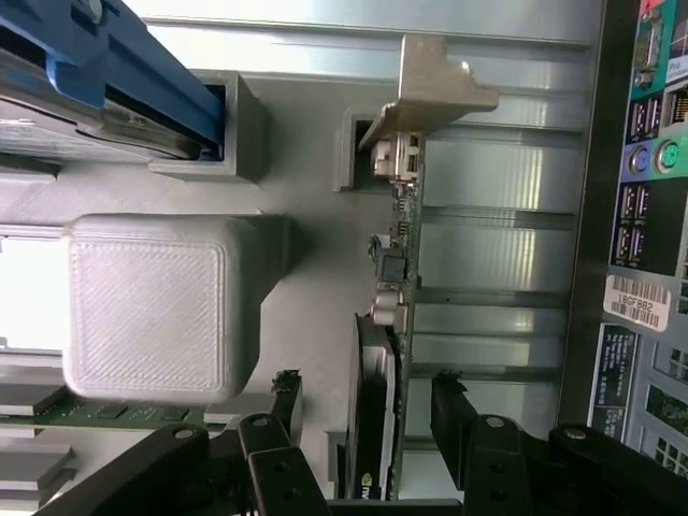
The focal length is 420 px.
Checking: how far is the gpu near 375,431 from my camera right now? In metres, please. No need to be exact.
It's roughly 0.13 m from the lens.

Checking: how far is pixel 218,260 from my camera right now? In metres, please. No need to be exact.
It's roughly 0.06 m from the lens.

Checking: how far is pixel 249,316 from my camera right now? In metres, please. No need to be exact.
It's roughly 0.07 m from the lens.

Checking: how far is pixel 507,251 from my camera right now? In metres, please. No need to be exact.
It's roughly 0.21 m from the lens.

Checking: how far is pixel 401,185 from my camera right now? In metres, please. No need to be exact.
It's roughly 0.14 m from the lens.

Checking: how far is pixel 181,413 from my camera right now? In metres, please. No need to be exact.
It's roughly 0.20 m from the lens.

